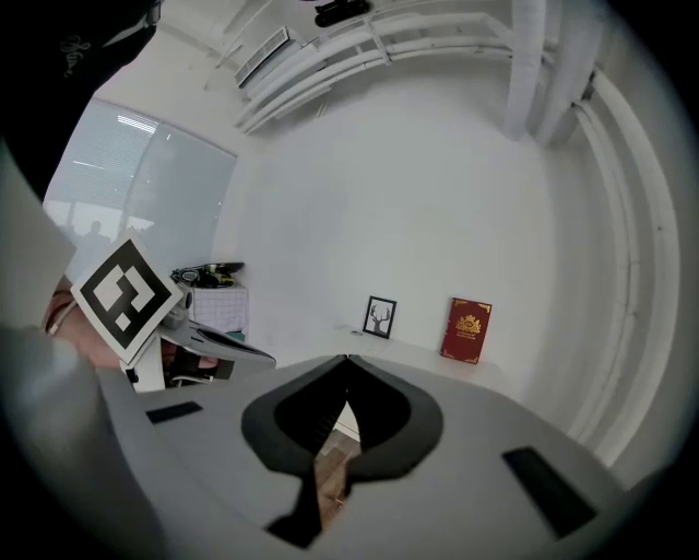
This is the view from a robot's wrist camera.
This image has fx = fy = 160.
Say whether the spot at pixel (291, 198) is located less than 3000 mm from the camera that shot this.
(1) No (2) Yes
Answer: 2
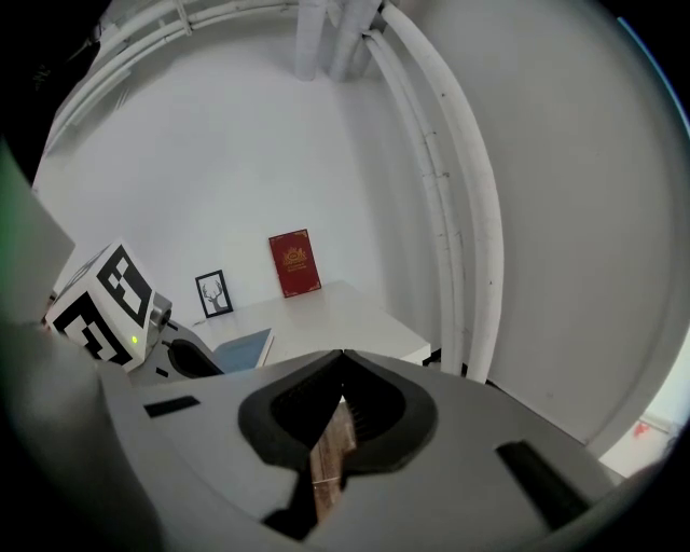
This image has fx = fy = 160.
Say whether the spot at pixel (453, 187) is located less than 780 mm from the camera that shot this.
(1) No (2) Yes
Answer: 2
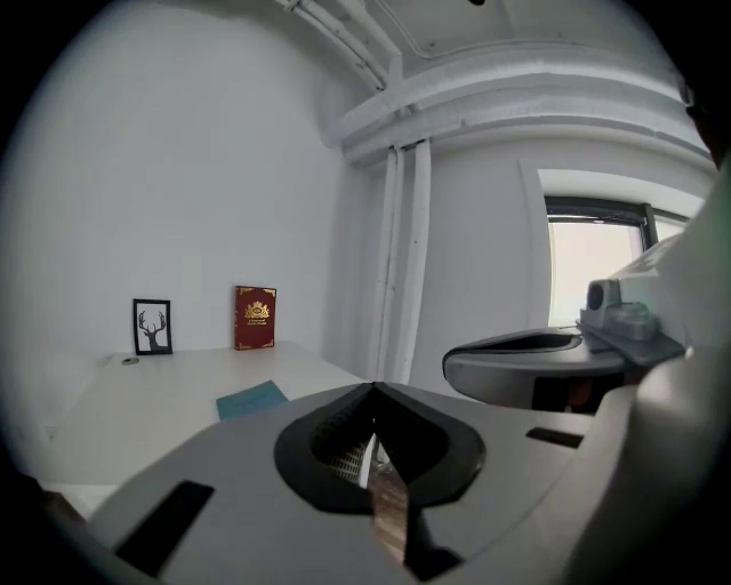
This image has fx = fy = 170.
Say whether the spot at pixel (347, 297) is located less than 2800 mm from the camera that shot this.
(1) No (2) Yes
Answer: 2
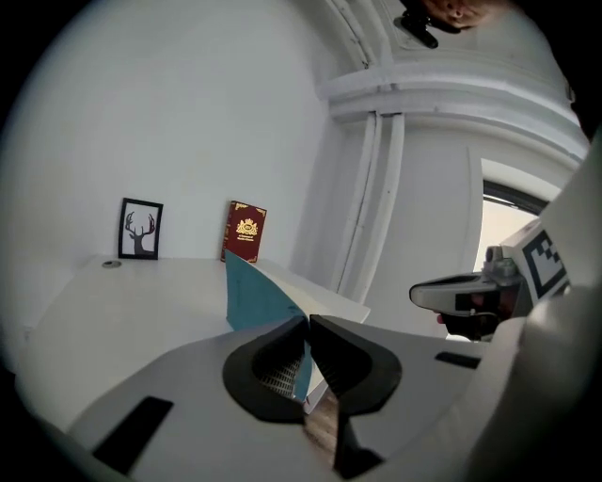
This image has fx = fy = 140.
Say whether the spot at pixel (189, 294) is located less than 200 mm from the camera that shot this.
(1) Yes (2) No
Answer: 2
